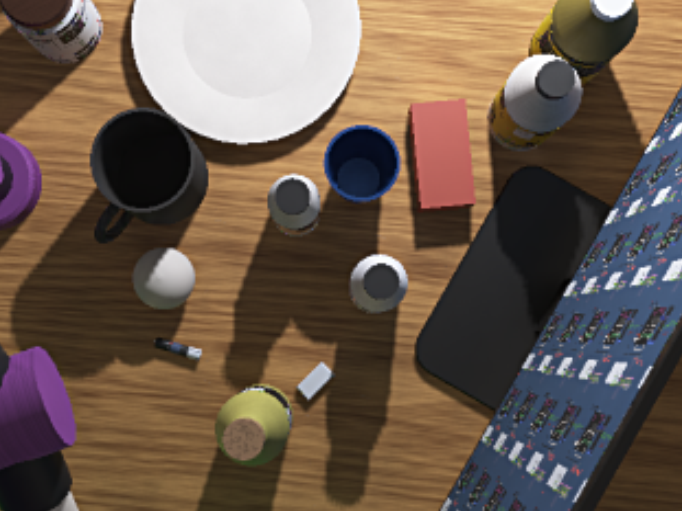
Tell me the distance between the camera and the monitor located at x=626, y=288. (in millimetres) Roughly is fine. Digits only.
737
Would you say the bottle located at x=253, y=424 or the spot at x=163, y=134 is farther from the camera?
spot at x=163, y=134
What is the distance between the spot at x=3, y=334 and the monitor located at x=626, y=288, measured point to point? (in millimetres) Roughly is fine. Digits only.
590
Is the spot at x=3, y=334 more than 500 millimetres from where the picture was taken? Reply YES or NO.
YES.
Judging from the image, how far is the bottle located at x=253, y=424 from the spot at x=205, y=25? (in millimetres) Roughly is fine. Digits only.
428
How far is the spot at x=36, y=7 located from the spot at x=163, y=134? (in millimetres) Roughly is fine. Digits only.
173
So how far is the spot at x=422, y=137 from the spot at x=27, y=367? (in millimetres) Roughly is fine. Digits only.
465
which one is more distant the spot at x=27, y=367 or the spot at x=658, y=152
spot at x=658, y=152
